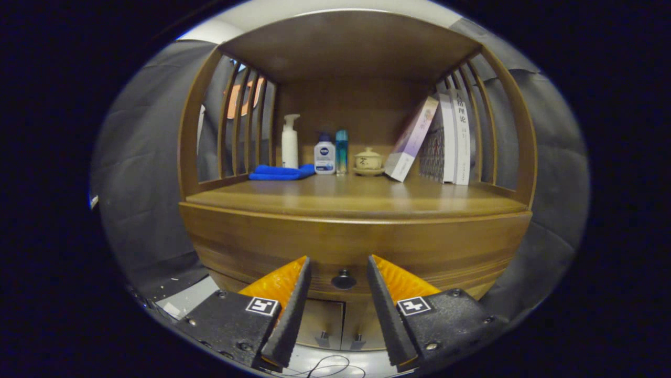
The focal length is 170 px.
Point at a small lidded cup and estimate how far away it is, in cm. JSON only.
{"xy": [368, 159], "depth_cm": 41.0}
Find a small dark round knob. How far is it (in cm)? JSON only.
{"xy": [344, 279], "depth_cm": 14.6}
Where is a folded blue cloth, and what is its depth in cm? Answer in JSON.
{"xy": [281, 172], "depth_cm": 37.1}
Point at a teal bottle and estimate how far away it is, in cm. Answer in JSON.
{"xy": [341, 151], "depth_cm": 45.6}
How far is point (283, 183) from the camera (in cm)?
32.3
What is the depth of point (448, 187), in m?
0.277
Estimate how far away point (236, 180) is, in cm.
32.7
